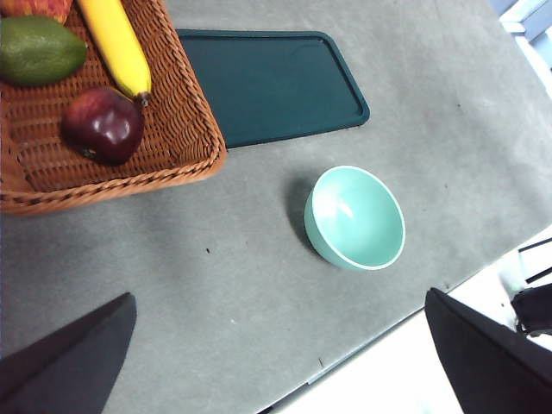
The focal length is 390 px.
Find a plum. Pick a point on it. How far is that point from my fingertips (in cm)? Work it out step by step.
Where the fingertips would meet: at (285, 301), depth ~ 12.3 cm
Plum: at (103, 124), depth ~ 32.1 cm
Ahead = object depth - fingertip depth = 32.1 - 12.3 = 19.8 cm
Right of the fingertips ~ -14.7 cm
Down from the fingertips ~ -9.7 cm
Total distance = sqrt(ahead**2 + right**2 + down**2) = sqrt(19.8**2 + (-14.7)**2 + (-9.7)**2) = 26.5 cm
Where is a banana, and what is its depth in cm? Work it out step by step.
Pixel: (116, 44)
Edge pixels: (102, 56), (138, 40)
Apparent size = sqrt((138 - 102)**2 + (56 - 40)**2) = 39 px
Actual size ~ 3.8 cm
Distance = focal length * actual size / apparent size = 390 * 3.8 / 39 = 38.0 cm
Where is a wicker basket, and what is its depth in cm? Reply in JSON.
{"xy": [185, 129], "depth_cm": 38.7}
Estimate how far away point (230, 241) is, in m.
0.401
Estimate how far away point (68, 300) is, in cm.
31.7
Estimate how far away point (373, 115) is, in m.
0.589
